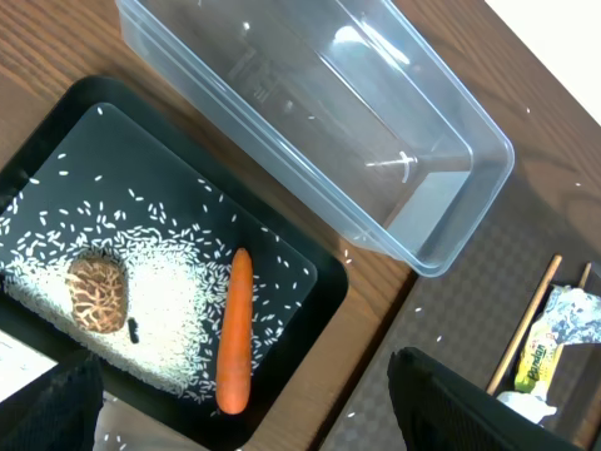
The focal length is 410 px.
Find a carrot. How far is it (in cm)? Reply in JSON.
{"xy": [234, 356], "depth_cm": 34.1}
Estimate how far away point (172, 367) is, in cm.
34.9
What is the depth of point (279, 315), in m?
0.378
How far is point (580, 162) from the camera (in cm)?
48.1
